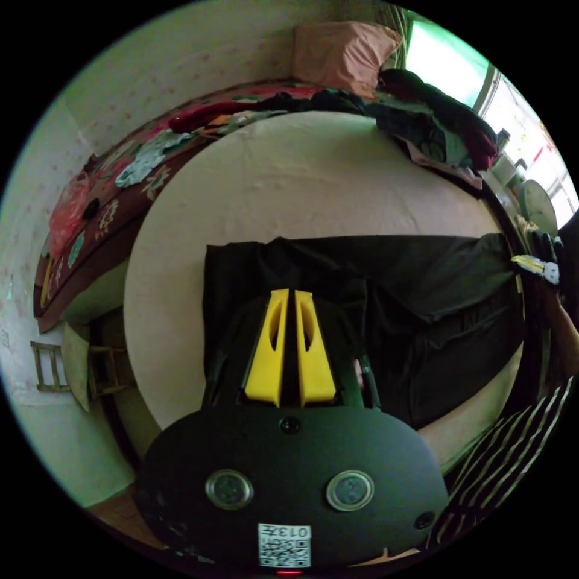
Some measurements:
Who's farther from the camera here, the spot at 327,211 or the spot at 218,291? Use a full sentence. -> Between the spot at 218,291 and the spot at 327,211, the one that lies farther from the camera is the spot at 327,211.
How far is the spot at 293,249 from me, looking through this camera, in inches? Use a full sentence. -> The spot at 293,249 sits 9.1 inches from the camera.
How far into the scene is the spot at 418,238, counting from the camera, in inches? Use a full sentence. -> The camera is separated from the spot at 418,238 by 9.5 inches.
At what distance from the camera does the spot at 189,374 appear, in inches? Use a full sentence. -> The distance between the lens and the spot at 189,374 is 7.6 inches.
